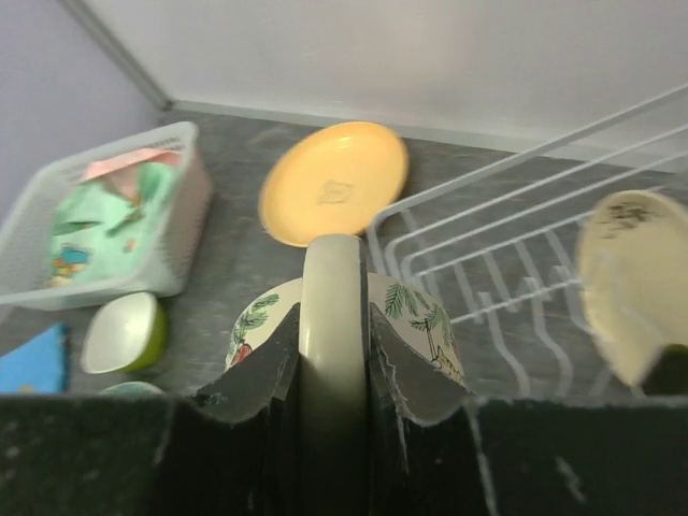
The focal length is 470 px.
distance from camera to the cream plate @ (656,285) - 32.5 cm
the spot at (8,37)/the beige mug @ (414,320) farther from lens - the spot at (8,37)
measured depth of the spot at (368,102) - 65.0 cm
range to the spot at (69,367) - 64.5 cm
distance between the spot at (8,37) and the beige mug @ (414,320) - 89.2 cm
the spot at (558,325) to the cream plate @ (656,285) straight line - 10.1 cm
lens-to-spot at (558,325) distance - 41.3 cm
distance the spot at (168,119) to the spot at (69,367) - 51.8 cm
